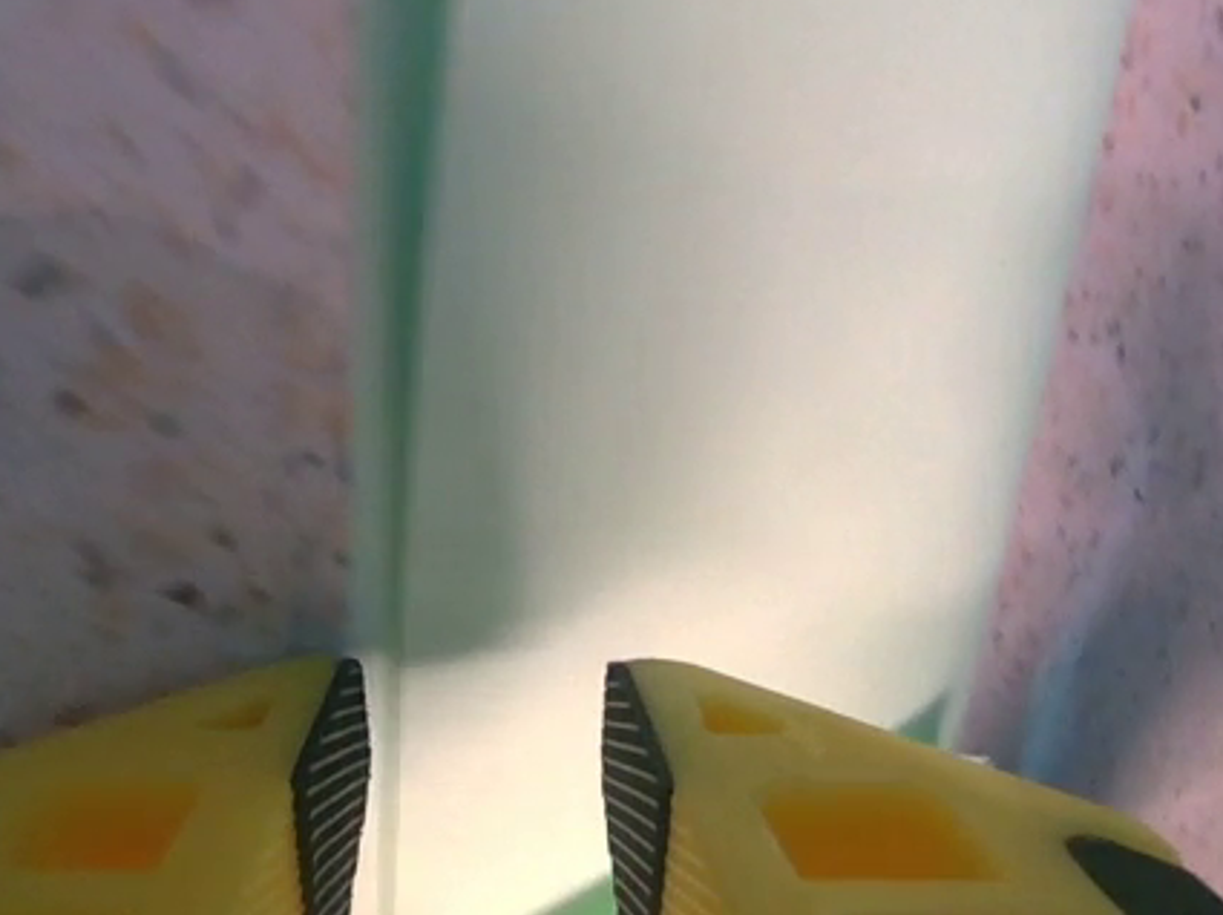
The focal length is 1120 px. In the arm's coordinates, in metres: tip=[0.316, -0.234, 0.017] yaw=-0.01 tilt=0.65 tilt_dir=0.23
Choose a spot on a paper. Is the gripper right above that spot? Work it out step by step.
Paper: pixel (740, 182)
Where the gripper would land: (438, 667)
Gap right in the picture ≈ 0.033 m
Gap up in the picture ≈ 0.039 m
Picture right, in the arm's axes = (cos(yaw), sin(yaw)) = (cos(-0.01), sin(-0.01)) = (1.000, -0.010)
Picture up, in the arm's axes = (-sin(yaw), cos(yaw)) = (0.010, 1.000)
Move = gap right * picture right + gap up * picture up = 0.033 * (1.000, -0.010) + 0.039 * (0.010, 1.000) = (0.033, 0.039) m
Target = tip + move = (0.316, -0.234) + (0.033, 0.039) = (0.349, -0.195) m
Distance to move = sqrt(0.033^2 + 0.039^2) = 0.051 m
Lined up (within 0.02 m)? 0.051 >= 0.02, so no
